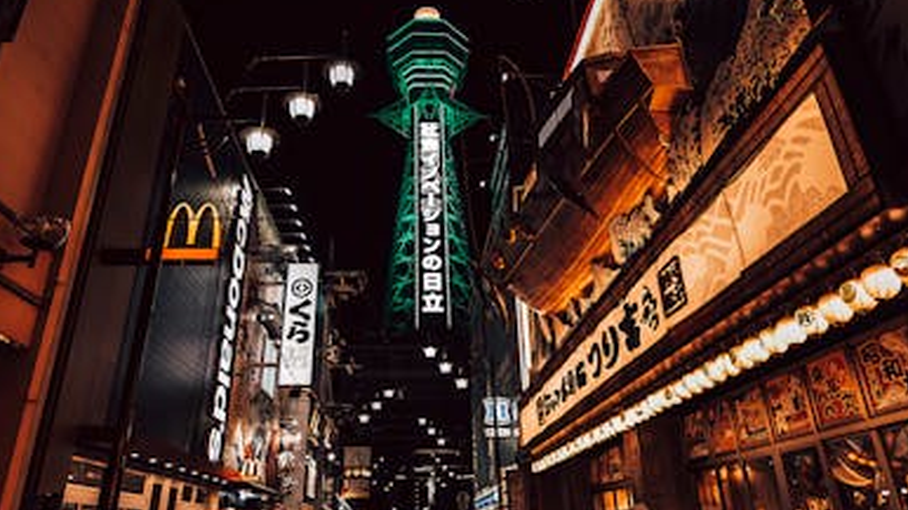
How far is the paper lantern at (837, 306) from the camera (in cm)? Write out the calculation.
Endpoints: (823, 296), (847, 322)
Physical size ≈ 30.0 cm
Size in pixels = √((847 − 823)² + (322 − 296)²) = 35 px
Focal length ≈ 580 px
Distance from the camera = focal length × physical size ÷ size in pixels = 580 × 30.0 ÷ 35 = 497.1 cm
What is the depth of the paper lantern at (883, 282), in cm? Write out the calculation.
Endpoints: (859, 280), (901, 281)
Physical size ≈ 31.2 cm
Size in pixels = √((901 − 859)² + (281 − 280)²) = 42 px
Distance from the camera = focal length × physical size ÷ size in pixels = 580 × 31.2 ÷ 42 = 430.9 cm
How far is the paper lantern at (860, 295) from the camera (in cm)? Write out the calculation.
Endpoints: (844, 282), (869, 311)
Physical size ≈ 30.3 cm
Size in pixels = √((869 − 844)² + (311 − 282)²) = 38 px
Distance from the camera = focal length × physical size ÷ size in pixels = 580 × 30.3 ÷ 38 = 462.5 cm
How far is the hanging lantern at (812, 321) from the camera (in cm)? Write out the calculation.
Endpoints: (804, 306), (820, 334)
Physical size ≈ 29.3 cm
Size in pixels = √((820 − 804)² + (334 − 306)²) = 32 px
Distance from the camera = focal length × physical size ÷ size in pixels = 580 × 29.3 ÷ 32 = 531.1 cm
